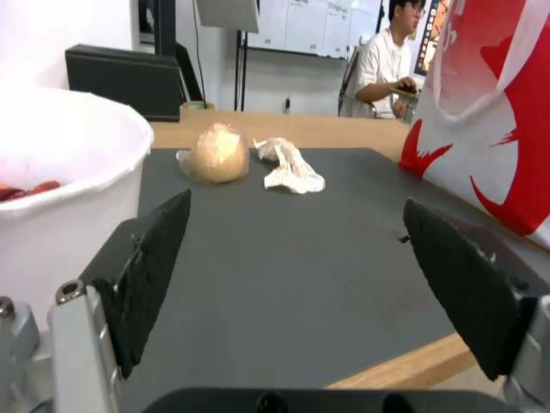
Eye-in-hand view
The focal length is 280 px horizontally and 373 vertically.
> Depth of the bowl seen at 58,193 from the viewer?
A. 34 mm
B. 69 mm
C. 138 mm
C.
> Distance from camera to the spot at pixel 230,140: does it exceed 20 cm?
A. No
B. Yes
B.
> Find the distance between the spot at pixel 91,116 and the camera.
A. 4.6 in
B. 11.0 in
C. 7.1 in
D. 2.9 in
B.
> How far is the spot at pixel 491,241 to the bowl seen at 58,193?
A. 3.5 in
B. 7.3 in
B.
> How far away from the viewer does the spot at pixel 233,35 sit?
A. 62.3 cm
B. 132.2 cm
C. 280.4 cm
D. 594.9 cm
C.
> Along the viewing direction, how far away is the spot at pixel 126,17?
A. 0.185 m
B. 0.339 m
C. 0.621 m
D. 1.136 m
C.
